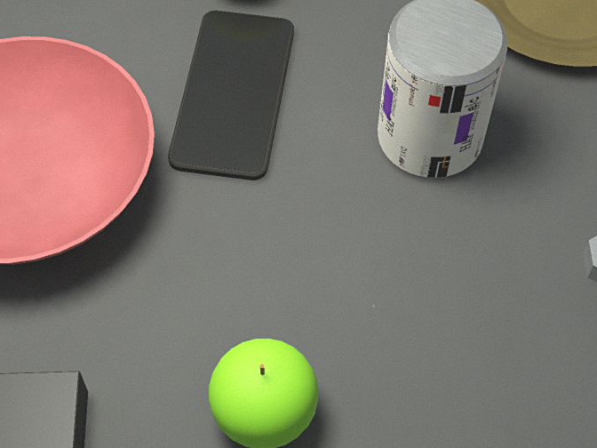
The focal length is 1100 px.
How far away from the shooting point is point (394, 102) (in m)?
0.707

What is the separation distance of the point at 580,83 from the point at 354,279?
0.234 meters

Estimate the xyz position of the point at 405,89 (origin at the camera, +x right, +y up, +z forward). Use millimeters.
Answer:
(67, 84, 686)

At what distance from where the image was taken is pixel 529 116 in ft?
2.578

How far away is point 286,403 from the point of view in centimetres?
61.6

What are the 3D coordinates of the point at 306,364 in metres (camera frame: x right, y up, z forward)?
(0.005, -0.081, 0.636)

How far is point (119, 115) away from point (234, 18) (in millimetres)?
128

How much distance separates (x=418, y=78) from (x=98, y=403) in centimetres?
27.7

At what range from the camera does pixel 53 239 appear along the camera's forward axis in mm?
720

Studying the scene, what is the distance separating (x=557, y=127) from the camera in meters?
0.781

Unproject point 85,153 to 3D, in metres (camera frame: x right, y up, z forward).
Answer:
(-0.147, 0.049, 0.761)

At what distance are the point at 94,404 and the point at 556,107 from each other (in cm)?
38.4

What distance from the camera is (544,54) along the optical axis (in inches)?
31.26

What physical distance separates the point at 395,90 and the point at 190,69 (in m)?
0.172

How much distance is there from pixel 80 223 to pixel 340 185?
177 millimetres

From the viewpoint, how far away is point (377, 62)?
81.0 centimetres

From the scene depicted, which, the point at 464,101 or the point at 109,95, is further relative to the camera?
the point at 109,95

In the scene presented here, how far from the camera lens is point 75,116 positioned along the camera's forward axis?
0.769 meters

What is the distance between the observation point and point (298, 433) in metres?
0.631
